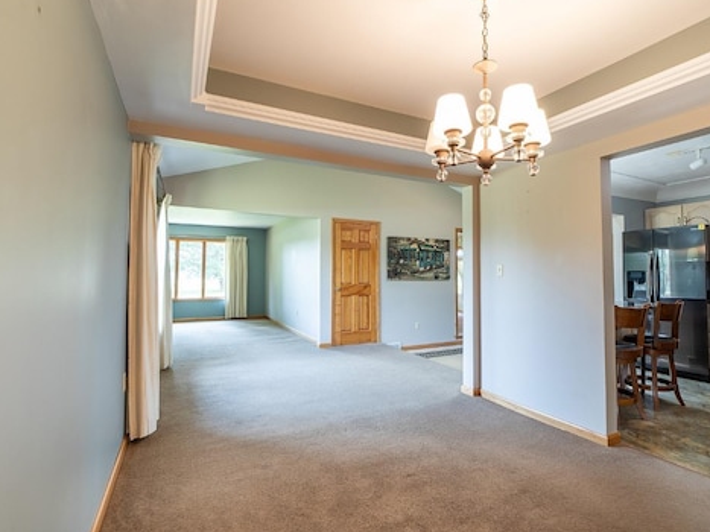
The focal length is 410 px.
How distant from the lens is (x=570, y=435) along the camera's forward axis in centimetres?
309

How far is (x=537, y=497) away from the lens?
225 cm

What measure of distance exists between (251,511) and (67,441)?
42.1 inches

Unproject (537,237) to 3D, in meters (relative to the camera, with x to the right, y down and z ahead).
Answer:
(1.60, -0.25, 3.44)

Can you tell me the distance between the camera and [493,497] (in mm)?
2261

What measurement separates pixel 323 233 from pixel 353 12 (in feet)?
16.5

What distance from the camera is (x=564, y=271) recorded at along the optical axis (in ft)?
10.5

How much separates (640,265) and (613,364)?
3313 millimetres

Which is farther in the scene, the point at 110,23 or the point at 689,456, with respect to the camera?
the point at 689,456

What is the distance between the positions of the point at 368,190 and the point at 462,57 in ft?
16.1

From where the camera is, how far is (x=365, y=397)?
4.13m

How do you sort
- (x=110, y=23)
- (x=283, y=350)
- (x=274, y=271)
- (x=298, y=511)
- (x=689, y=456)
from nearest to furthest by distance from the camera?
(x=110, y=23) → (x=298, y=511) → (x=689, y=456) → (x=283, y=350) → (x=274, y=271)

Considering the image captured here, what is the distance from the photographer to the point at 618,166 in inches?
190

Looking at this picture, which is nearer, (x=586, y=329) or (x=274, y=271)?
(x=586, y=329)

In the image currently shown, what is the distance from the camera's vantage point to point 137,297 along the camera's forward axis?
307 cm

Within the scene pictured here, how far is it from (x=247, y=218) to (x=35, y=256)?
761 cm

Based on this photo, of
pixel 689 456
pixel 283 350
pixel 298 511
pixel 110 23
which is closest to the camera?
pixel 110 23

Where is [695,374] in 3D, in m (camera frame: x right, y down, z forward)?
(4.11, 1.31, 4.65)

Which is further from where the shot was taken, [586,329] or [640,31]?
[586,329]

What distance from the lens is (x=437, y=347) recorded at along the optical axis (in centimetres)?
755

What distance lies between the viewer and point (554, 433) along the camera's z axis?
313 cm

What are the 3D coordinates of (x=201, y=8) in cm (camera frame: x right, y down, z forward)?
(-61, -103, 165)

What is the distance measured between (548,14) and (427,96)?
41.7 inches
